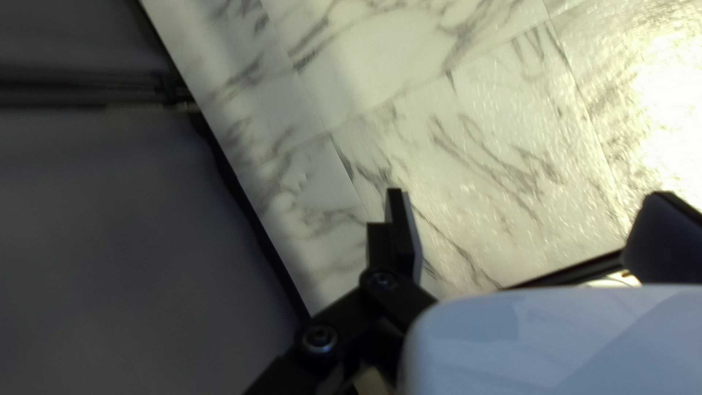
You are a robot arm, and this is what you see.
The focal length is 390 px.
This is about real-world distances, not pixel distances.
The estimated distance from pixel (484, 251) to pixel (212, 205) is three hundred eighty-five millimetres.
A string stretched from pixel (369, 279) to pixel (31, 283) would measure three hundred thirty-two millimetres.
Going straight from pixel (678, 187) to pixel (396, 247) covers five hundred forty-three millimetres.
